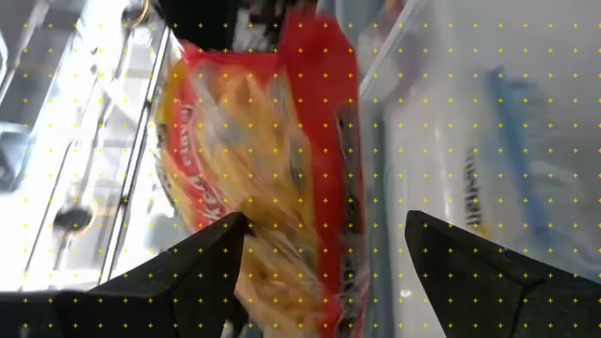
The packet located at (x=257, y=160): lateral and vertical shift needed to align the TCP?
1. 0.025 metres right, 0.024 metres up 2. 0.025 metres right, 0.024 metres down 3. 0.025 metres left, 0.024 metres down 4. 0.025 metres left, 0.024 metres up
4
